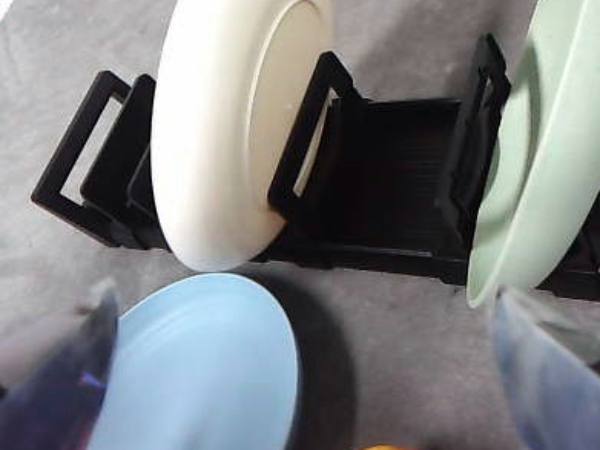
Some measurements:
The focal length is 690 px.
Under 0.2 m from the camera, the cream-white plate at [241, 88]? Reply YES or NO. NO
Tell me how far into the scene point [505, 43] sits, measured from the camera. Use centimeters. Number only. 43.7
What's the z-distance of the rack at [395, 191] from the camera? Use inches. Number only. 16.7
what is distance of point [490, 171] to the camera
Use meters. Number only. 0.375
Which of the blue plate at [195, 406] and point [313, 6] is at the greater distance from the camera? blue plate at [195, 406]
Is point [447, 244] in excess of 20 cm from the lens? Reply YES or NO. YES
